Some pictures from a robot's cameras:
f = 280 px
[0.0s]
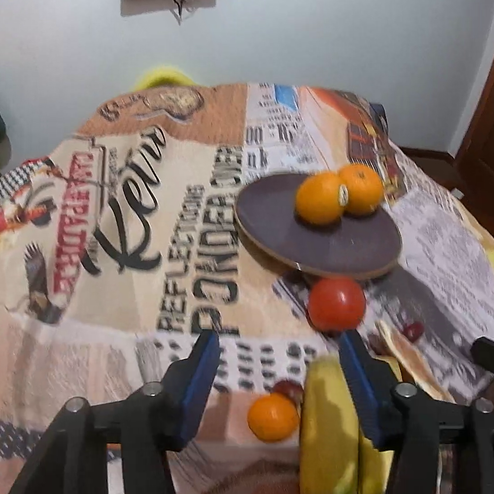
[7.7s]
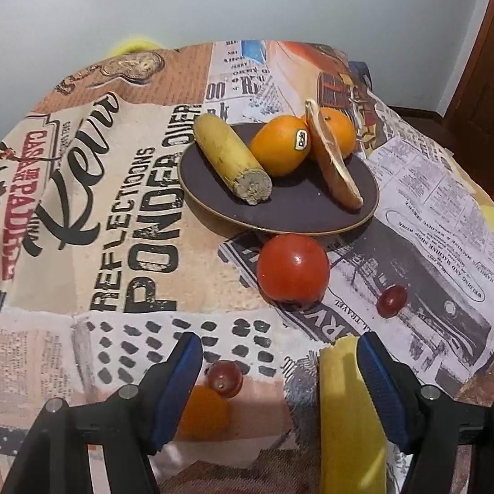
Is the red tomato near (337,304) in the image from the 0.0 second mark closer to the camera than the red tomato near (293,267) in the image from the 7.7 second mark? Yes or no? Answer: no
